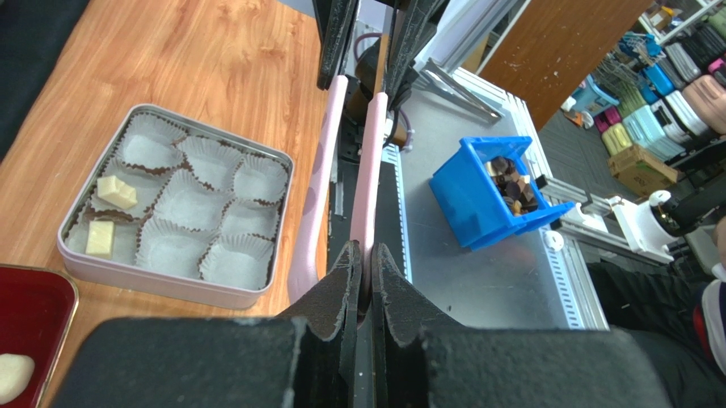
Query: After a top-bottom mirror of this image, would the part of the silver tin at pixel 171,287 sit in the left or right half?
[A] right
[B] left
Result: B
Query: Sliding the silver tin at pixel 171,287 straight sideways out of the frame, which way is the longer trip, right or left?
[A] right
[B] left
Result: A
